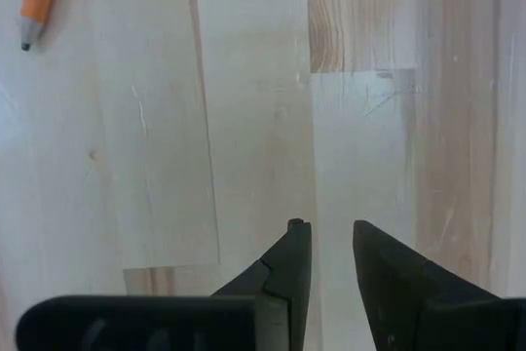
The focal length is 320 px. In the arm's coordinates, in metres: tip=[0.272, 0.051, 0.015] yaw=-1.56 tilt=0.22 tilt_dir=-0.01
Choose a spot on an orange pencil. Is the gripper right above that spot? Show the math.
Orange pencil: pixel (34, 18)
Where the gripper would land: (327, 211)
Gap right in the image ≈ -0.114 m
Gap up in the image ≈ 0.077 m
Image right, in the arm's axes = (cos(yaw), sin(yaw)) = (cos(-1.56), sin(-1.56)) = (0.011, -1.000)
Image up, in the arm's axes = (-sin(yaw), cos(yaw)) = (1.000, 0.011)
Move = gap right × image right + gap up × image up = -0.114 × (0.011, -1.000) + 0.077 × (1.000, 0.011) = (0.076, 0.115) m
Goal = tip + move = (0.272, 0.051) + (0.076, 0.115) = (0.348, 0.166) m
Distance to move = √(0.076² + 0.115²) = 0.138 m
Lined up (within 0.02 m)? 0.138 ≥ 0.02, so no
